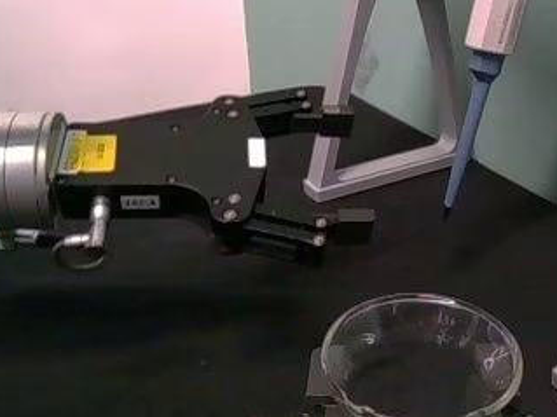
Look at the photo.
Of the two, the surface at 351,119 and the surface at 68,274, which is closest to the camera? -> the surface at 351,119
Please tell me the depth of the surface at 35,199 as seen from the camera. (in millimetres) -> 327 millimeters
Guess how far the surface at 383,60 is from the lens. (in millimetres) -> 746 millimeters
Need the closer of the surface at 416,74 and the surface at 432,264 to the camera. -> the surface at 432,264
What's the distance to the surface at 163,185 from the camera position? (in millimetres) -> 329 millimeters
